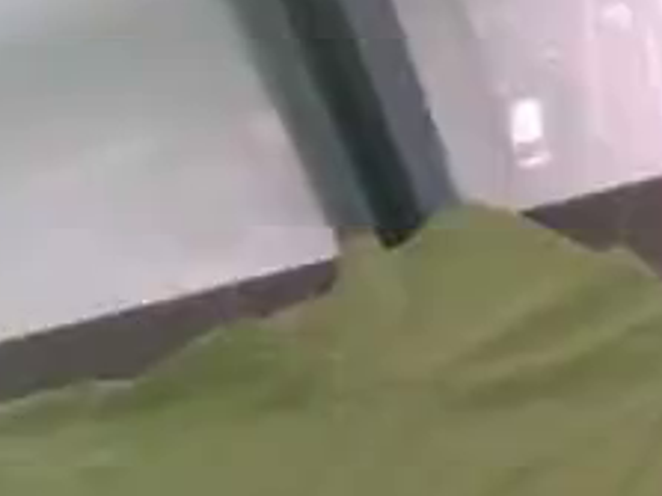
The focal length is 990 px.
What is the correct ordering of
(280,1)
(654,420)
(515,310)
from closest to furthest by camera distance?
(654,420) < (515,310) < (280,1)

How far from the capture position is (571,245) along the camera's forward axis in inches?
18.74

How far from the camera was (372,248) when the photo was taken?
56.9cm

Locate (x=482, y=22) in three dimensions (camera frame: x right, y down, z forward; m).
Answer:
(0.105, -0.155, 0.694)

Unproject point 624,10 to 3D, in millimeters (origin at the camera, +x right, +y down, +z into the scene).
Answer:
(201, -165, 674)

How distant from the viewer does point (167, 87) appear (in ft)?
2.429

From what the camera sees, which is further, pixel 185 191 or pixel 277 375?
pixel 185 191

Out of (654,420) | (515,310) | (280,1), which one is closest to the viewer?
(654,420)

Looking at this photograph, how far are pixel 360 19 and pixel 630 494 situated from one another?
448 millimetres

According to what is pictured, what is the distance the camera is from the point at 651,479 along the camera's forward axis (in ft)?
1.037

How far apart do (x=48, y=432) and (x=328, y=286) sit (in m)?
0.157

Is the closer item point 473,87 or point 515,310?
point 515,310

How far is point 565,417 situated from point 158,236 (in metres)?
0.482

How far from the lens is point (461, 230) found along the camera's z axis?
0.538 meters

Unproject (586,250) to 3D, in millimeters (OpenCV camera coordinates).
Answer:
(122, 0, 468)

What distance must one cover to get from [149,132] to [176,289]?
4.89 inches

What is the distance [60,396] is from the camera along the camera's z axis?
22.13 inches

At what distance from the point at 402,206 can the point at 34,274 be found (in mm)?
289

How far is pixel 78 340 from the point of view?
2.053ft

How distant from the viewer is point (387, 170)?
0.729m

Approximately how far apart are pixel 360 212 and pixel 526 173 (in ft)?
0.417

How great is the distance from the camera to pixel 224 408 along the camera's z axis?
1.583 ft

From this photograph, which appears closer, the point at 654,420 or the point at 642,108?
the point at 654,420
